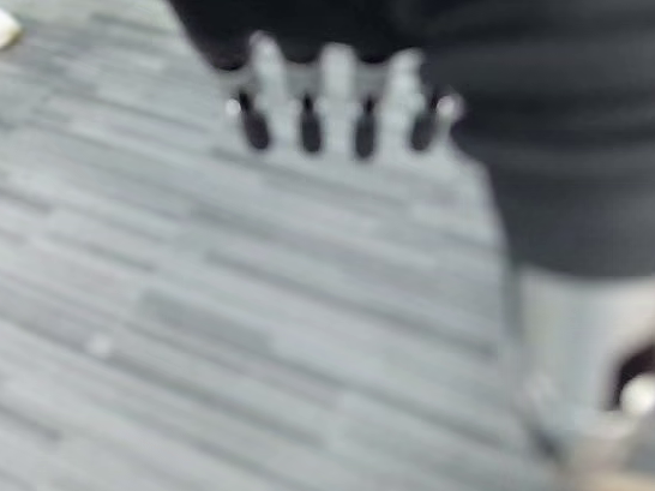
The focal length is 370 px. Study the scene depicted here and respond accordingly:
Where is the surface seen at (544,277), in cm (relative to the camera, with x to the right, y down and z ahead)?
(7.5, 1.1, 12.5)

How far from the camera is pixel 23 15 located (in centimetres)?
95.7

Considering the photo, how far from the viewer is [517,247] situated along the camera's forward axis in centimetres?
12.3

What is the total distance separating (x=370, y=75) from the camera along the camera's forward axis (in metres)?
0.160

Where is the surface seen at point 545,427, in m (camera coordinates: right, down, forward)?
(0.115, 0.096, 0.184)

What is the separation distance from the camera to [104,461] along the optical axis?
0.493 m

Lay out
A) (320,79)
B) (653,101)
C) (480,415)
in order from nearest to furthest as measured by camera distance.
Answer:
(653,101) → (320,79) → (480,415)

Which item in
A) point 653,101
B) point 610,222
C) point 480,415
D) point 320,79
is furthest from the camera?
point 480,415

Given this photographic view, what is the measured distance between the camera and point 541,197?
104mm

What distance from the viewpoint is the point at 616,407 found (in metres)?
0.157

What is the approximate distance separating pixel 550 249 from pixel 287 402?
464 mm

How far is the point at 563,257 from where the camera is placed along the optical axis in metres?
0.115

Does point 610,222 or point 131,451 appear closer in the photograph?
point 610,222

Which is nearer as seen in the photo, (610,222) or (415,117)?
(610,222)

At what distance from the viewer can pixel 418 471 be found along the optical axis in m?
0.447

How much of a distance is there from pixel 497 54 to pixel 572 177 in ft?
0.118

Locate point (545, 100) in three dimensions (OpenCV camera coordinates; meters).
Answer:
(0.050, -0.033, 0.087)

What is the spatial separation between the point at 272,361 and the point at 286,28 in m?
0.498

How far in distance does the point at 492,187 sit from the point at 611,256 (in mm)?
41

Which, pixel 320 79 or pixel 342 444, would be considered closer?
pixel 320 79

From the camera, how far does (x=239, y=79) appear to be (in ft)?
0.388

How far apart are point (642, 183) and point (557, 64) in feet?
0.128

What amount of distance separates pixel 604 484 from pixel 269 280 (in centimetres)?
47.5
